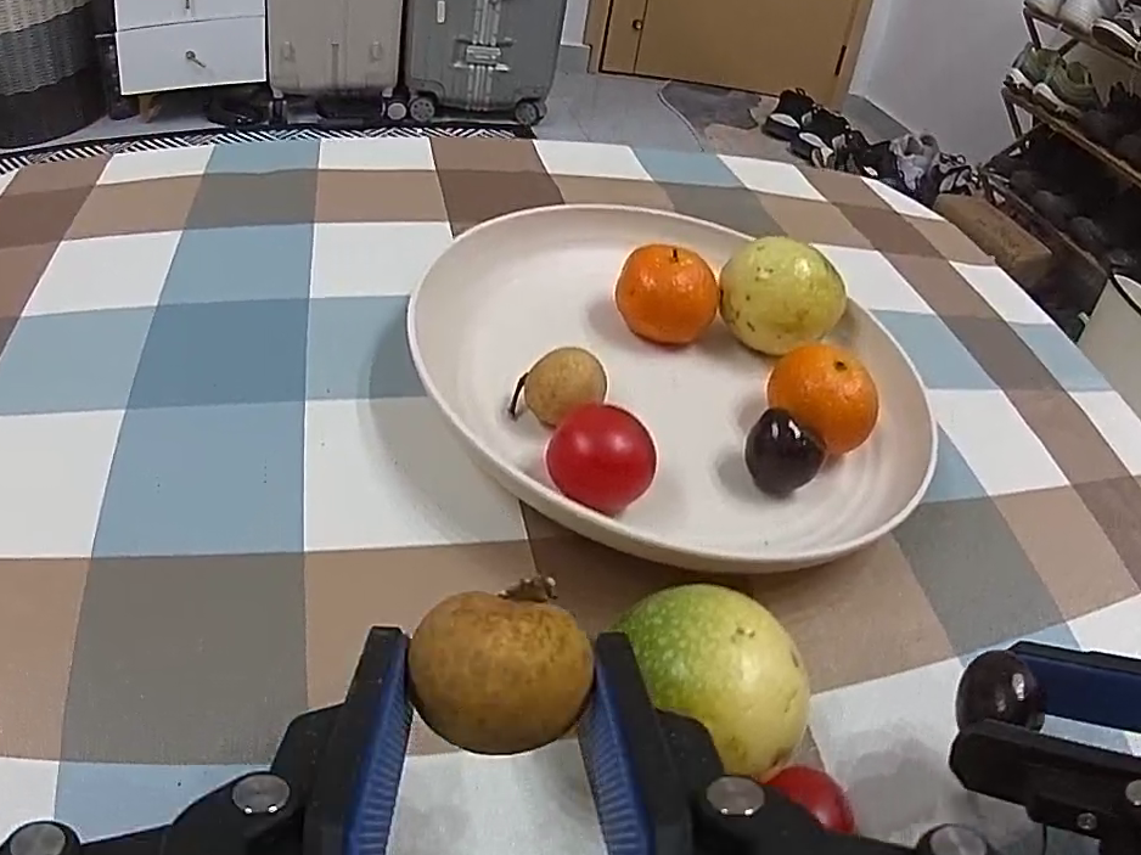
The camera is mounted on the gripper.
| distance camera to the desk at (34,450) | 25cm |
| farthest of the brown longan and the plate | the plate |
